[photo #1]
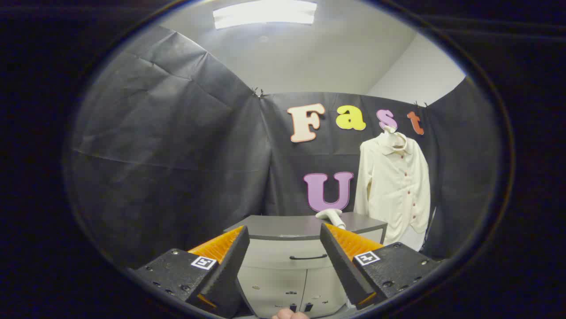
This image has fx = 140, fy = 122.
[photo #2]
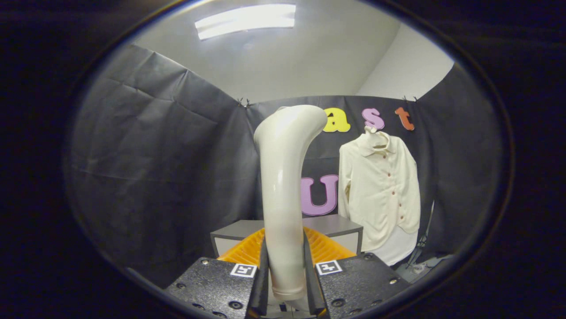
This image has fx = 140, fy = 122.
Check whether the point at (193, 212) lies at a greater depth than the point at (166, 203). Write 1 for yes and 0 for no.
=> 1
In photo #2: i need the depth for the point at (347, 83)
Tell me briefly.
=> It's roughly 222.0 cm from the lens.
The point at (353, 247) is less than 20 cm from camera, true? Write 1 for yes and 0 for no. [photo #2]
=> 0
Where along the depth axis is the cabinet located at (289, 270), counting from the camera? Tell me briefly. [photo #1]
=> Roughly 33.9 cm from the viewpoint.
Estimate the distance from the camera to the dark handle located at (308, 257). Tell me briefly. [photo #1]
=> Depth: 34.5 cm.
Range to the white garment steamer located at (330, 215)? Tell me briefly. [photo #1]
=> Roughly 45.6 cm from the viewpoint.
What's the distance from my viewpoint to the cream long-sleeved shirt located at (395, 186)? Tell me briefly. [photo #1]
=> Its depth is about 50.0 cm.
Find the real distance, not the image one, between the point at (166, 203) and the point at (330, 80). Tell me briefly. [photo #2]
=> Approximately 291.8 cm.
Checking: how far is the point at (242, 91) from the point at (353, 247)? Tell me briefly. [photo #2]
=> Around 277.7 cm, point to point.
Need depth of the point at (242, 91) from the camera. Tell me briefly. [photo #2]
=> The camera is 221.5 cm from the point at (242, 91).
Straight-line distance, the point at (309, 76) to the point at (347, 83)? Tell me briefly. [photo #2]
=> roughly 81.3 cm
